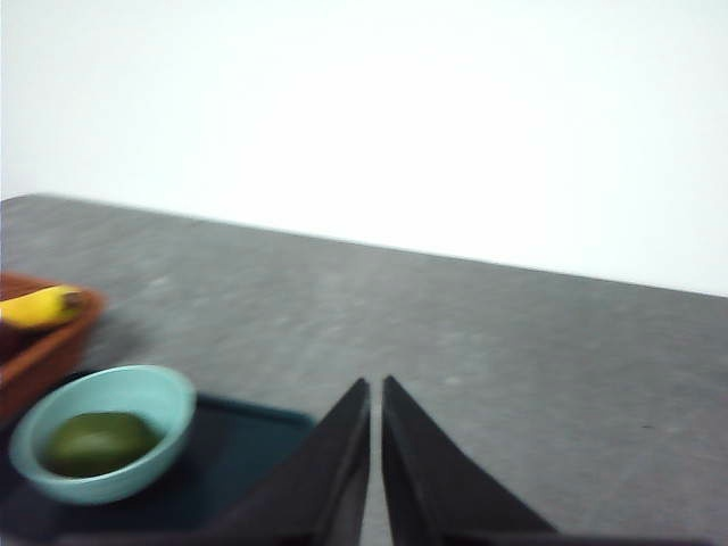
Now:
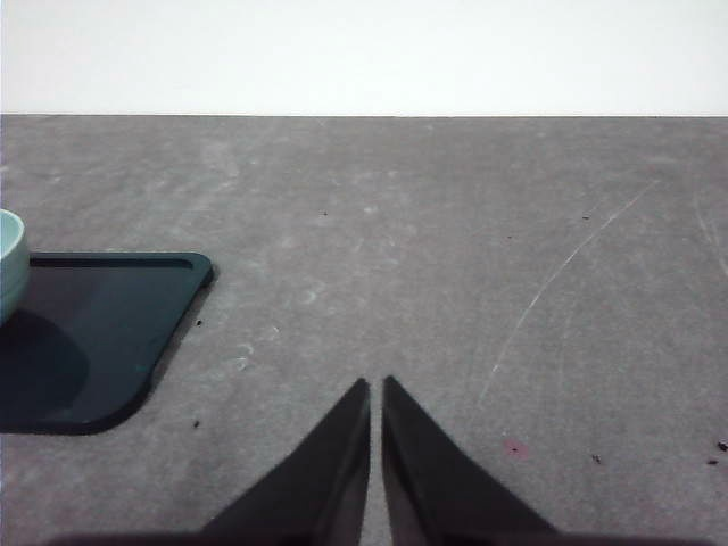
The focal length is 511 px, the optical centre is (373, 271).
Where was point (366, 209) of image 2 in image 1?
[450, 380]
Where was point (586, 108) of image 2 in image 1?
[671, 281]
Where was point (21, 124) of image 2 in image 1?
[174, 228]
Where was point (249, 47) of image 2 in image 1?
[368, 191]
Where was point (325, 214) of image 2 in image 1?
[414, 380]
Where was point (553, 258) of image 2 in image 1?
[610, 475]
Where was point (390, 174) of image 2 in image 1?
[475, 338]
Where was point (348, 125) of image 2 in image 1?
[443, 268]
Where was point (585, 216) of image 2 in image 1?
[648, 426]
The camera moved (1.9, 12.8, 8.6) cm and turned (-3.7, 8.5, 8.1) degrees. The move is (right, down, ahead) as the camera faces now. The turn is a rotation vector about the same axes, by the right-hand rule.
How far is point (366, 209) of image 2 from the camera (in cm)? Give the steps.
Same point in image 1: (450, 380)
Lens distortion: small
Without the rotation = (450, 380) rotated by (3.7, -8.5, -8.1) degrees = (385, 338)
Shift in y = 338 - 209 = 129 px
Pixels from centre = 338 - 271 = 67 px
Depth = (focal length × move down - pixels from centre × move ahead) / shift = (511 × 12.8 - 67 × 8.6) / 129 = (6540.8 - 576.2) / 129 = 5964.6 / 129 = 46.2 cm
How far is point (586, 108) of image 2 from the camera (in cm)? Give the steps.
Same point in image 1: (671, 281)
Lens distortion: small
Without the rotation = (671, 281) rotated by (3.7, -8.5, -8.1) degrees = (574, 214)
Shift in y = 214 - 108 = 106 px
Pixels from centre = 214 - 271 = -57 px
Depth = (focal length × move down - pixels from centre × move ahead) / shift = (511 × 12.8 - (-57) × 8.6) / 106 = (6540.8 - (-490.2)) / 106 = 7031 / 106 = 66.3 cm
